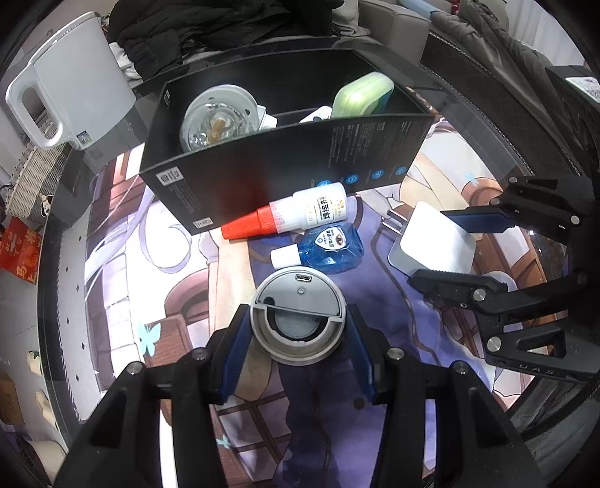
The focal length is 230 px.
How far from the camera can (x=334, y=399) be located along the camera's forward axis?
116mm

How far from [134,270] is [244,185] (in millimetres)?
113

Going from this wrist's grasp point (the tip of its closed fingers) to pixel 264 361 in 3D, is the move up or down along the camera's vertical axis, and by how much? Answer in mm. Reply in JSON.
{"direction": "down", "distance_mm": 32}

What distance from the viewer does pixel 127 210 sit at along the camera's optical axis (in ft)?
0.550

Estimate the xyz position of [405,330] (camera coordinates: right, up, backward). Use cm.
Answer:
(6.9, -5.2, -13.1)

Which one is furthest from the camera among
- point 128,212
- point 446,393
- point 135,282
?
point 128,212

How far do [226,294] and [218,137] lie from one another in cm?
10.1

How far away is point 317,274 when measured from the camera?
0.120 meters

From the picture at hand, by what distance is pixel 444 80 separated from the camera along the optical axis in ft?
2.116

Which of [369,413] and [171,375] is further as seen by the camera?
[369,413]

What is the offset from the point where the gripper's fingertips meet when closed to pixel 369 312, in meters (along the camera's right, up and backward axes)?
(0.045, -0.005, -0.005)

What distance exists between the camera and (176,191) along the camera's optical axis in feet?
0.361

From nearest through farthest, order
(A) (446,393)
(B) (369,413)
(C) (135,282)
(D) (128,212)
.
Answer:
(A) (446,393)
(B) (369,413)
(C) (135,282)
(D) (128,212)

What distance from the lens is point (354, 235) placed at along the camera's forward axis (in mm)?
138

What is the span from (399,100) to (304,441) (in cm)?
23.5

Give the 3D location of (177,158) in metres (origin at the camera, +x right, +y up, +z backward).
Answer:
(-0.057, 0.043, -0.092)

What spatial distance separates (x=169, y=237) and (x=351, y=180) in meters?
0.142

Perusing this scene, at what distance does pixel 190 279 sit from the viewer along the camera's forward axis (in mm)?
144

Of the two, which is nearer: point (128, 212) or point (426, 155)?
point (128, 212)

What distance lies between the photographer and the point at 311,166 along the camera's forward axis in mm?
128

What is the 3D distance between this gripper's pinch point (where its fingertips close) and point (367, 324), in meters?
0.045

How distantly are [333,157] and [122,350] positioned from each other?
0.199 m

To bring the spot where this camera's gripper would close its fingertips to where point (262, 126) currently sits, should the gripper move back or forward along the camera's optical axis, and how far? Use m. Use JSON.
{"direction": "forward", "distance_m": 0.026}

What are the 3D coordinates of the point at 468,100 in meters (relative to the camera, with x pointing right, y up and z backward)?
(0.693, 0.610, -0.594)

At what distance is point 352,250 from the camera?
0.435 feet

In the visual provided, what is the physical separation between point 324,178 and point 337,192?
0.47 inches

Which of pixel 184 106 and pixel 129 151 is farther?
pixel 129 151
